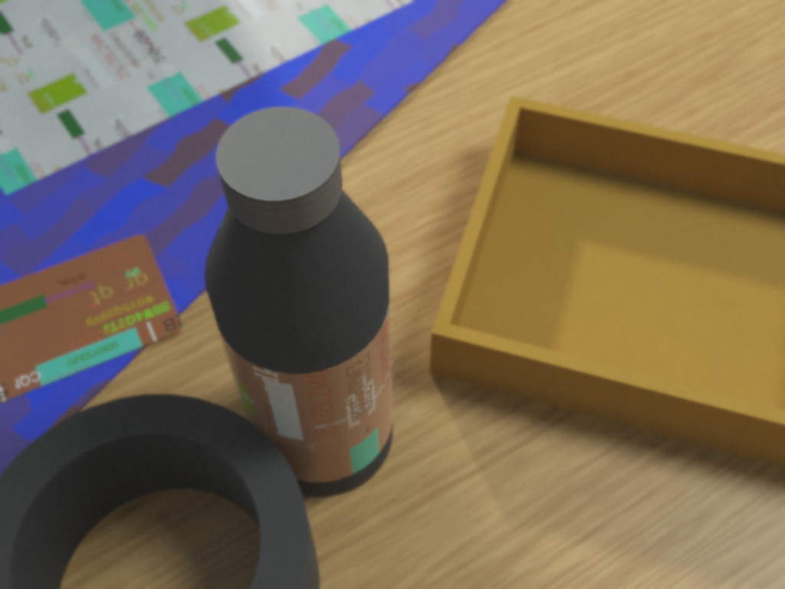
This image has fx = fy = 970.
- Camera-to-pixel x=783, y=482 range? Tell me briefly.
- It's roughly 14.0 inches from the lens.
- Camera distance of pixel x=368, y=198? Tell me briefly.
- 16.9 inches, roughly.
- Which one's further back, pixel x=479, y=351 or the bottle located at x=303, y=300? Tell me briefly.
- Farther: pixel x=479, y=351
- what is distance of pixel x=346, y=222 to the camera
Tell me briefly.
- I'd estimate 10.0 inches.
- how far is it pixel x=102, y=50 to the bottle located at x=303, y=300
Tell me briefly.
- About 11.2 inches.
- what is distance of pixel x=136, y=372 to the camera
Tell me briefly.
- I'd say 15.1 inches.
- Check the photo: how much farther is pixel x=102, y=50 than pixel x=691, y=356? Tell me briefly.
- Depth difference is 3.9 inches.
